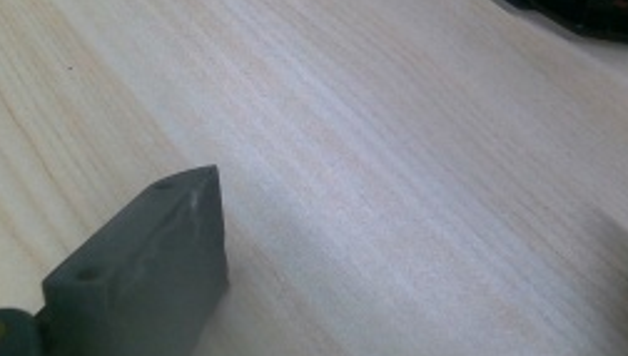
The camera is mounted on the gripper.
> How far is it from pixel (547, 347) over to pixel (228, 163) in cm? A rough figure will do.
7 cm
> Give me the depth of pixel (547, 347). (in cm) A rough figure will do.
9 cm.
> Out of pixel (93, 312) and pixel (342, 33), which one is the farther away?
That's pixel (342, 33).
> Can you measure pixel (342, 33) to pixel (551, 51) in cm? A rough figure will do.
Around 5 cm, point to point.
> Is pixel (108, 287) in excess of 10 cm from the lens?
No
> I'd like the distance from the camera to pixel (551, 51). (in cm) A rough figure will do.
Estimated at 12 cm.
